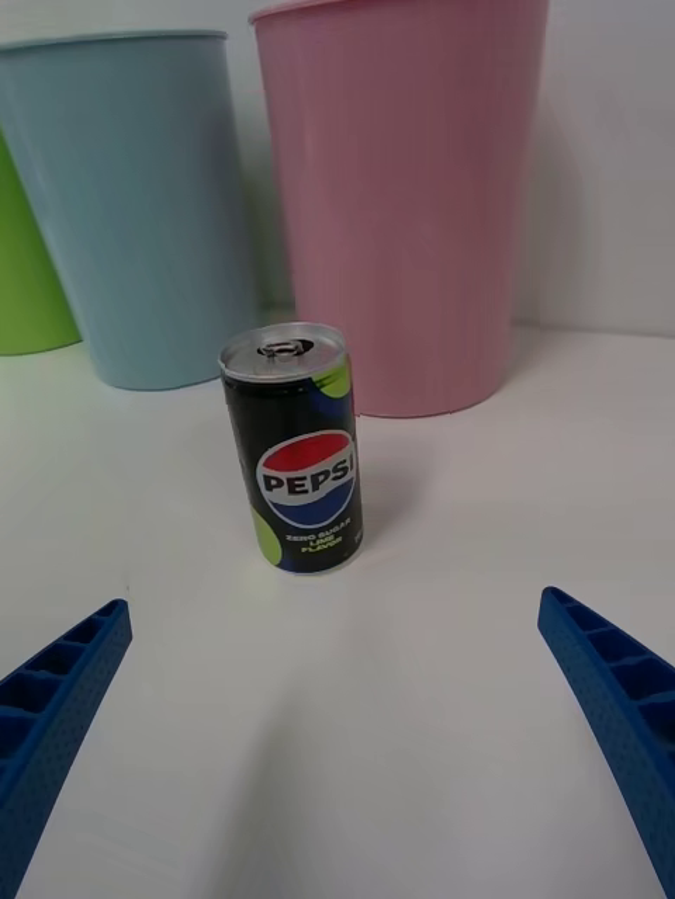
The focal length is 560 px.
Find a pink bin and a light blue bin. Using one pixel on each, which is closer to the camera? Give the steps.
Pink bin: at (400, 163), depth: about 27.6 cm
Light blue bin: at (132, 176), depth: about 34.6 cm
Depths: 27.6 < 34.6
Closer: pink bin
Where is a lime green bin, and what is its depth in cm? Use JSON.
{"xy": [34, 306], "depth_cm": 49.0}
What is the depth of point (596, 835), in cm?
16.0
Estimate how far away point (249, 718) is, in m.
0.199
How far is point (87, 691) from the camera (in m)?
0.115
